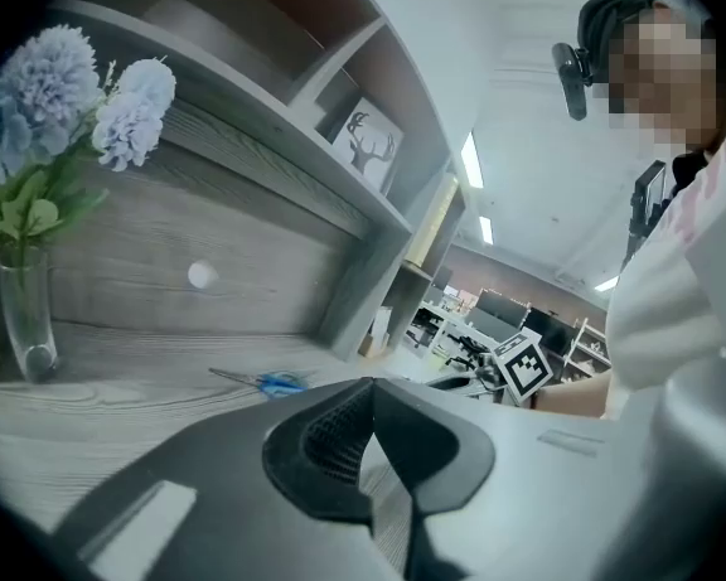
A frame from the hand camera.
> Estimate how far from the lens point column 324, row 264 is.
43.1 centimetres
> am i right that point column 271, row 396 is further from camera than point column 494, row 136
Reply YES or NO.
NO
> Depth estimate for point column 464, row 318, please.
227.5 centimetres
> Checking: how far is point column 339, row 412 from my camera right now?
7.7 centimetres
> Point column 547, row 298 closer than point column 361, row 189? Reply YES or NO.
NO
